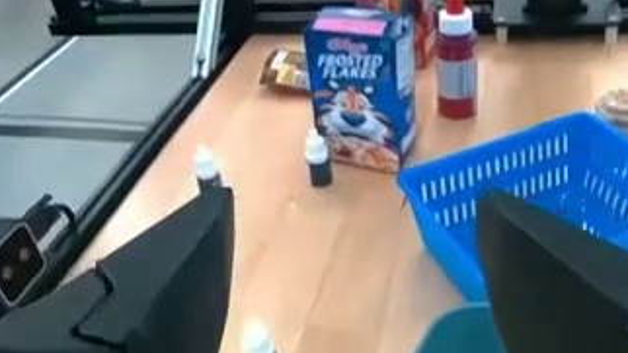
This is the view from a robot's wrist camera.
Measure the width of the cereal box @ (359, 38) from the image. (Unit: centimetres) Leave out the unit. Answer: 8
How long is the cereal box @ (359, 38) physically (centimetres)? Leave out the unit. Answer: 13
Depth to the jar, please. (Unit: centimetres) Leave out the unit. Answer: 45
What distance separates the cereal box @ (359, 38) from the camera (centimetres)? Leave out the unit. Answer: 46
